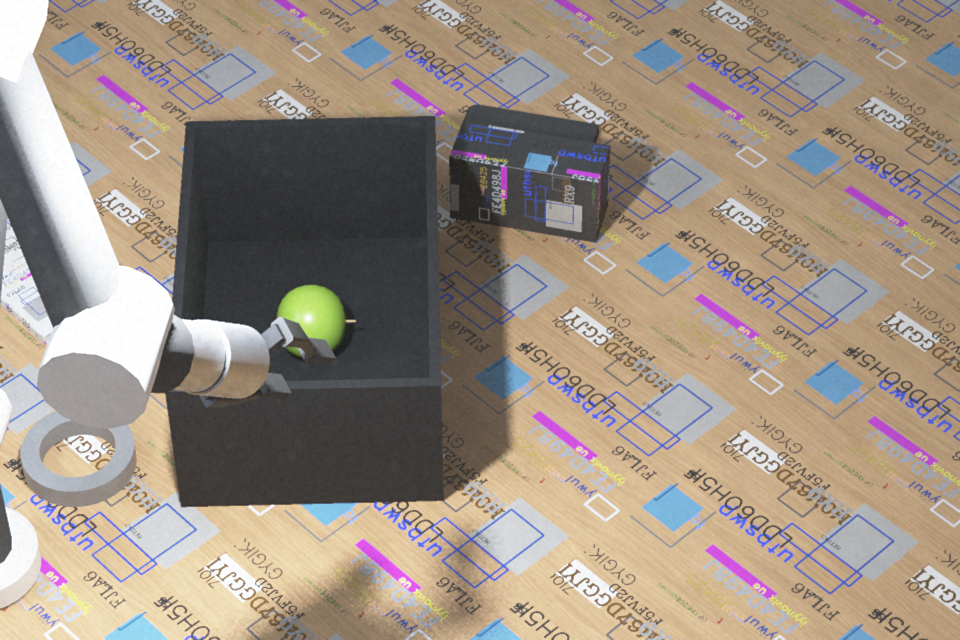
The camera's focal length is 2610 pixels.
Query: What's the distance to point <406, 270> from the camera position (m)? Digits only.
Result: 2.80
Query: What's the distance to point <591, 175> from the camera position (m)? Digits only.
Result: 2.77
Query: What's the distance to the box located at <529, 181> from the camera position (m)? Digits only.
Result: 2.79
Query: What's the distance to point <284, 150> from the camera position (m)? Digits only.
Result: 2.74
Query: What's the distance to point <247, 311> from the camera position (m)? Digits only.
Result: 2.76
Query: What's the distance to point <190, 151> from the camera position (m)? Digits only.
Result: 2.69
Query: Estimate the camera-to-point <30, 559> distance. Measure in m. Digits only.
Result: 2.49
